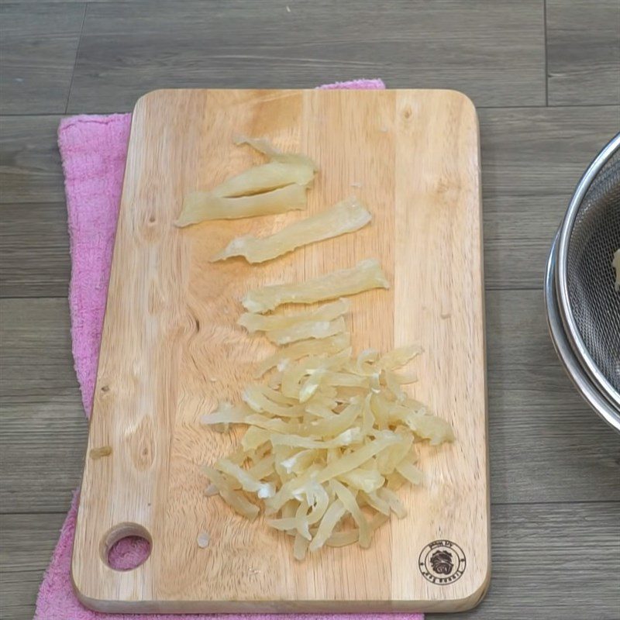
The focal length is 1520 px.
Camera-to-spot at 608,16 range in mm? No need to be exact. Around 1169 millimetres
Give me the direct distance from the hanging hole in cutting board at pixel 126,546 to the burned logo on cutting board at pixel 442,562. Give it in mm. No need to be exact. Around 198 millimetres
Estimate the camera's range to the pale yellow tendon slice at pixel 299,233. Give it in mm. No need to be exact. Around 1021 millimetres
